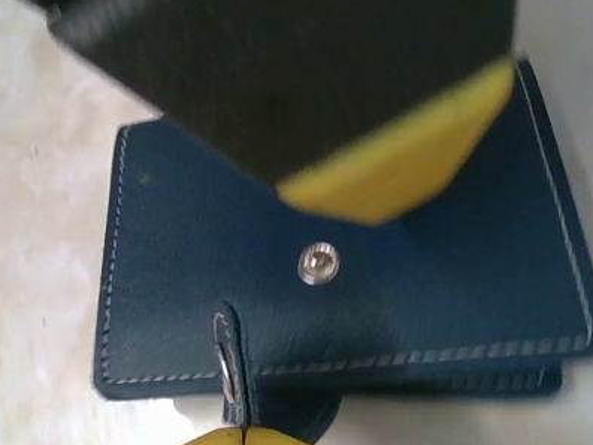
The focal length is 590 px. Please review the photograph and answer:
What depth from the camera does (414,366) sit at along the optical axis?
116 mm

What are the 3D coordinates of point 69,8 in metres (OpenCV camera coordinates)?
(-0.026, -0.025, 0.067)

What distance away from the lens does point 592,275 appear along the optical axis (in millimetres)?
115

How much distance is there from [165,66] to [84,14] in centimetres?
1.0

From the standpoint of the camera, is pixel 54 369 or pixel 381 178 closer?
pixel 381 178

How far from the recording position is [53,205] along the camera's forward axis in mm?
177

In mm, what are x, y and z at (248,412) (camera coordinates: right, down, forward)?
(-9, 36, 110)

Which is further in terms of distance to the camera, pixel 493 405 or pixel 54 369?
pixel 54 369

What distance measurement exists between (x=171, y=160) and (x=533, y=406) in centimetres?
10.1

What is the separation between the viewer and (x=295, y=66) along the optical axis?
2.82 inches

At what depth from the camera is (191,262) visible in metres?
0.137

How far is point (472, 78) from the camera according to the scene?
0.080m

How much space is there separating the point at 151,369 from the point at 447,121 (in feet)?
0.274

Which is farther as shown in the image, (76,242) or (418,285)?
(76,242)

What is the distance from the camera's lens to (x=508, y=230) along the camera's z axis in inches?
4.82

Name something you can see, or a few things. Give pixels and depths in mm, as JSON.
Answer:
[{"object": "navy card holder", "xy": [197, 278], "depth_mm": 134}]

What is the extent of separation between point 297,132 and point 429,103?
18mm

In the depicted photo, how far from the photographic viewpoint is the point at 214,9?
0.214ft
